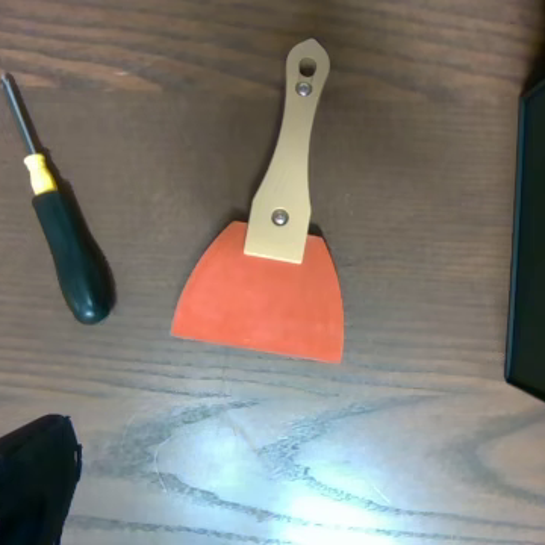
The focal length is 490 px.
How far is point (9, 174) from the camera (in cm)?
28.0
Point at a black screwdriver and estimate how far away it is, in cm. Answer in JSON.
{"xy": [79, 264], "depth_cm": 26.6}
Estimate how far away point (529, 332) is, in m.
0.283
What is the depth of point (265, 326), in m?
0.280
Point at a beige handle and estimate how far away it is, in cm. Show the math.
Position in the image: (280, 202)
Opposite edges: (272, 257), (311, 40)
Apparent span = √((311 − 272)² + (257 − 40)²) = 220 px
Real span ≈ 12.6 cm
Depth = focal length × real span / apparent span = 490 × 12.6 / 220 = 28.1 cm
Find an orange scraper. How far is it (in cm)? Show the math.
Position in the image: (261, 302)
Opposite edges: (255, 349), (309, 40)
Apparent span = √((309 − 255)² + (349 − 40)²) = 314 px
Real span ≈ 17.9 cm
Depth = focal length × real span / apparent span = 490 × 17.9 / 314 = 27.9 cm
